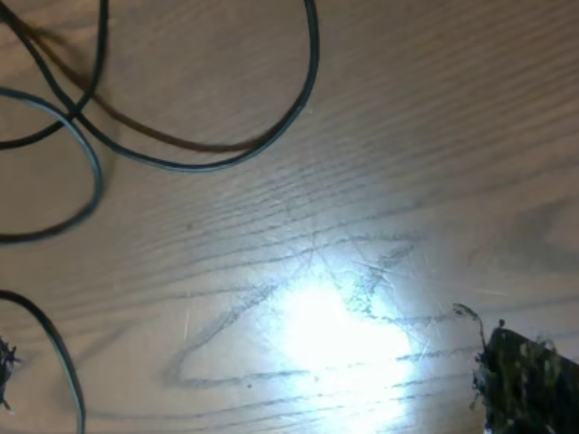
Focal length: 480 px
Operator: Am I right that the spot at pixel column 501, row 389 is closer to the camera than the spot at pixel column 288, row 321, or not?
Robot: Yes
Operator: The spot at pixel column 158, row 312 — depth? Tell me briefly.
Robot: 31.1 cm or so.
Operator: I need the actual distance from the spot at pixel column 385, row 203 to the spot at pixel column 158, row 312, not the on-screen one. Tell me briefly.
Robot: Looks like 16.1 cm.
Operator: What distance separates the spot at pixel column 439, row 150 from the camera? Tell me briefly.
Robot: Estimated at 25.9 cm.
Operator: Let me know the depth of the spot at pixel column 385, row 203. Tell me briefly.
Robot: 27.0 cm from the camera.
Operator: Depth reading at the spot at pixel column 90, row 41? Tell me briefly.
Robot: 26.7 cm, roughly.
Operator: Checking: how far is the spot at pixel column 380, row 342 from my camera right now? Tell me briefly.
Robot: 29.3 cm, roughly.
